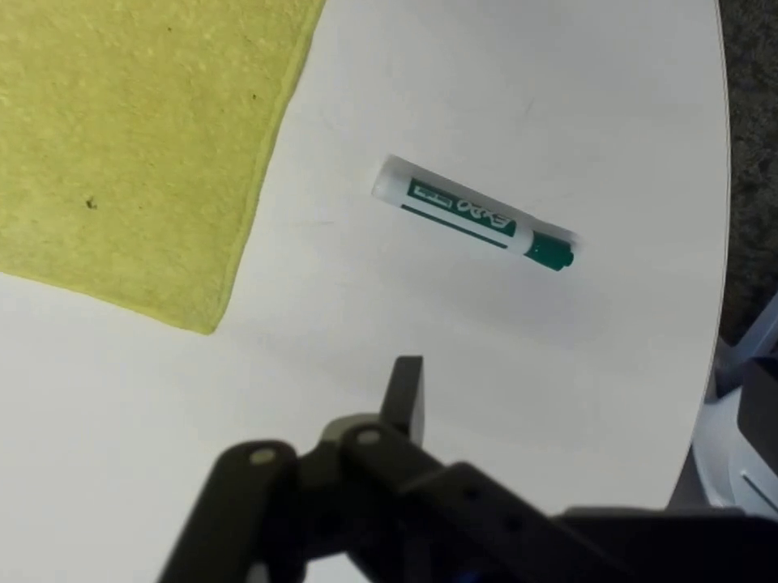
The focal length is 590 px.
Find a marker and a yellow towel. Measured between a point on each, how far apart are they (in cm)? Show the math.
Marker: at (403, 187), depth ~ 31.1 cm
Yellow towel: at (122, 94), depth ~ 29.4 cm
Difference in the image plane ~ 14.3 cm
Depth difference = 31.1 - 29.4 = 1.7 cm
Distance = sqrt(difference in the image plane**2 + depth difference**2) = sqrt(14.3**2 + 1.7**2) = 14.4 cm
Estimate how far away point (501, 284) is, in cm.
35.9
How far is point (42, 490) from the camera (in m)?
0.395
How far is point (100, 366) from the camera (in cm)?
35.9
